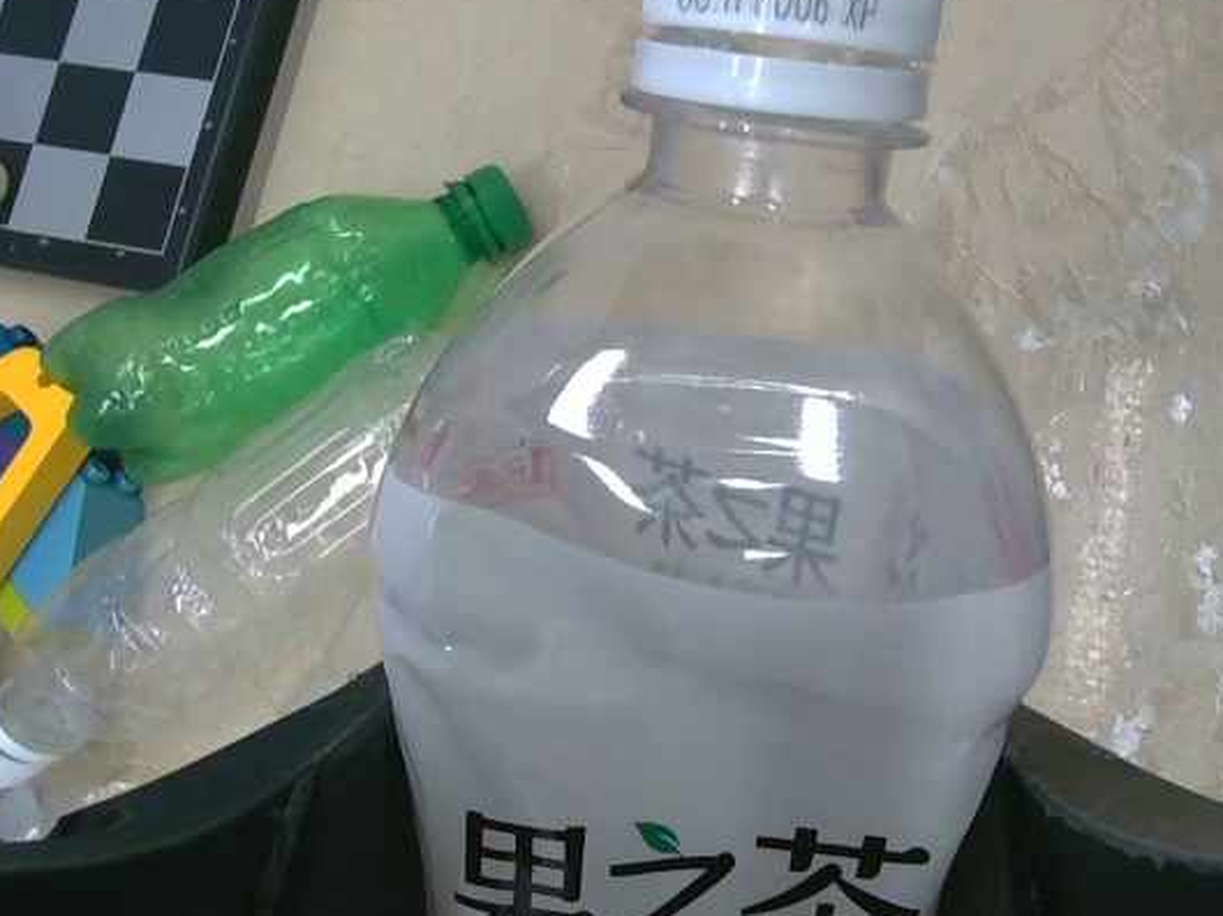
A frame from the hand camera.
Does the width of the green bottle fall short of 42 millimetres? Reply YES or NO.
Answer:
NO.
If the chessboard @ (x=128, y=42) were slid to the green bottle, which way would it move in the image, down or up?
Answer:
Down.
